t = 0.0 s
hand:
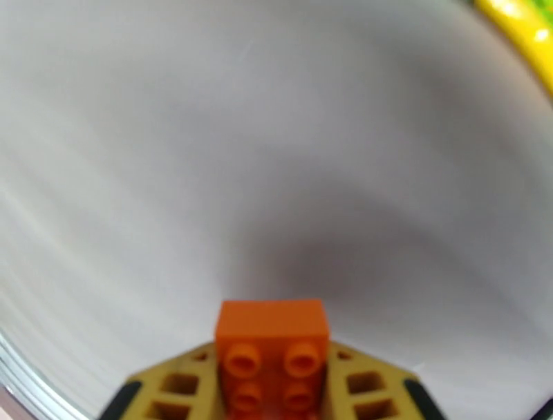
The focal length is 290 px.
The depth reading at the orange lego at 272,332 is 71 millimeters.
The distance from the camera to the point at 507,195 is 127 millimeters.
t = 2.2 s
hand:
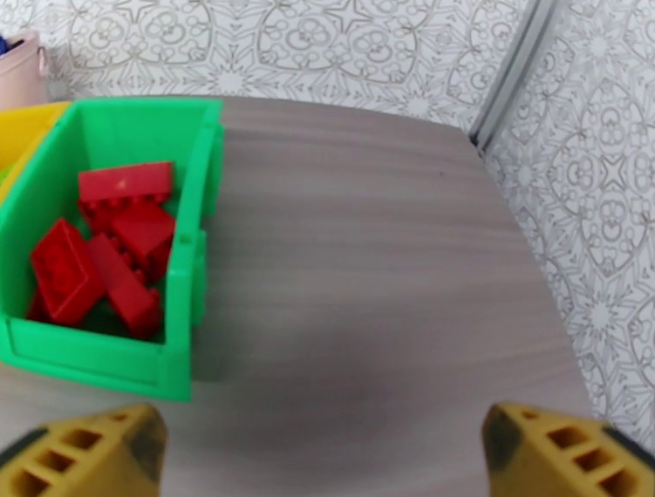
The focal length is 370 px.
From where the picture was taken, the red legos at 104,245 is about 183 millimeters away.
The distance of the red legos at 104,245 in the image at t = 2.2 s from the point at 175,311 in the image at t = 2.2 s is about 85 millimeters.
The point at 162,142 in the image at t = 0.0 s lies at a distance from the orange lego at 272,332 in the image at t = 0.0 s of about 101 millimeters.
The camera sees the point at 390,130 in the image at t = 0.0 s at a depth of 126 millimeters.
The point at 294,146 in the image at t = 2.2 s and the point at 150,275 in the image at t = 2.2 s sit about 193 millimeters from each other.
